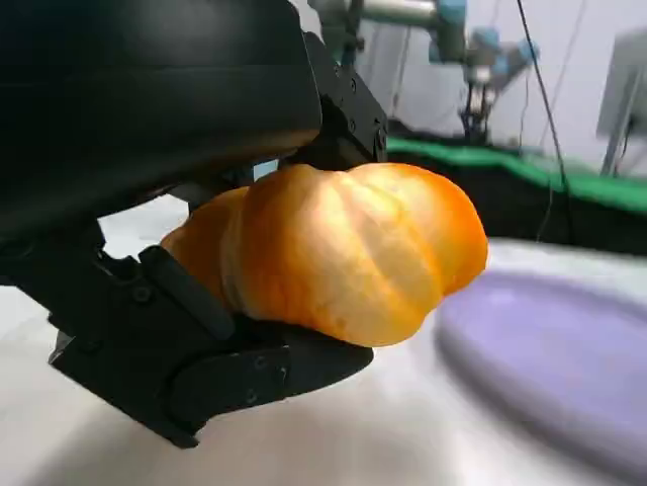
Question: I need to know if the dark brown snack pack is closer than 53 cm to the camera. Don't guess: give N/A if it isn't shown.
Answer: N/A

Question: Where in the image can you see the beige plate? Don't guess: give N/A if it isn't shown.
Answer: N/A

